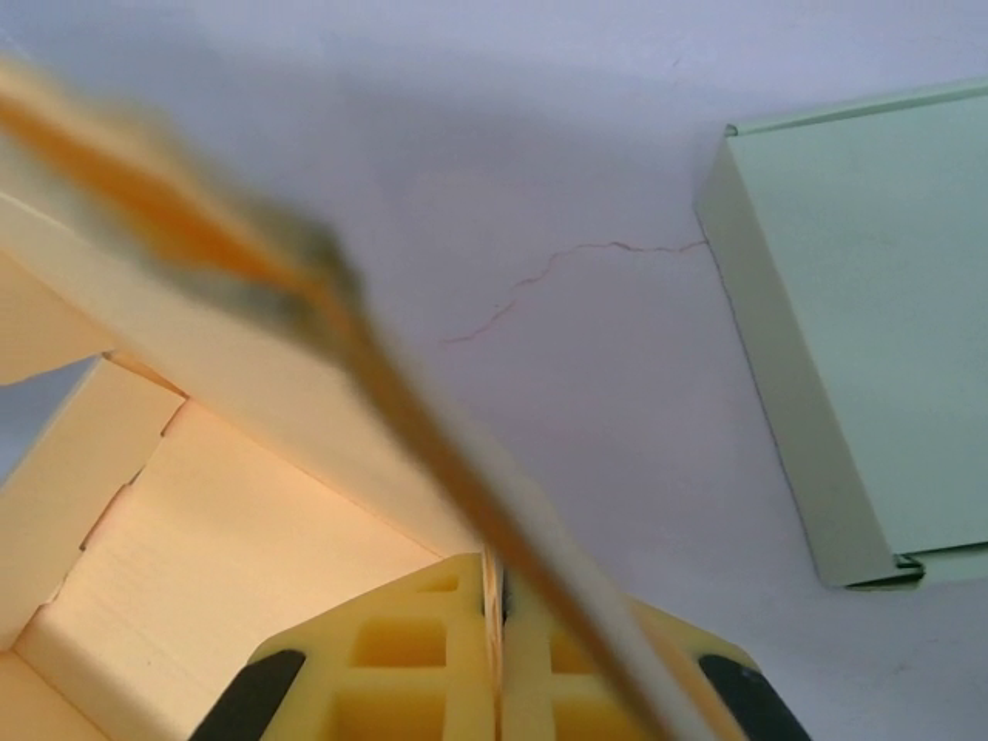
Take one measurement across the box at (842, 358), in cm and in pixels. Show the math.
Physical size ≈ 15.6 cm
Edges: (842, 107), (842, 585)
Size in the image = 585 - 107 = 478 px
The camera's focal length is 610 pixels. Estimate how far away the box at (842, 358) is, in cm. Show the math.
Distance from the camera = focal length × physical size / size in the image = 610 × 15.6 / 478 = 19.9 cm
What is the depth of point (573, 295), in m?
0.23
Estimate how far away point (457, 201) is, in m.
0.26
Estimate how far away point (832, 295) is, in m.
0.18
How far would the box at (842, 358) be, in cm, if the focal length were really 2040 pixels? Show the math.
Distance from the camera = focal length × physical size / size in the image = 2040 × 15.6 / 478 = 66.6 cm
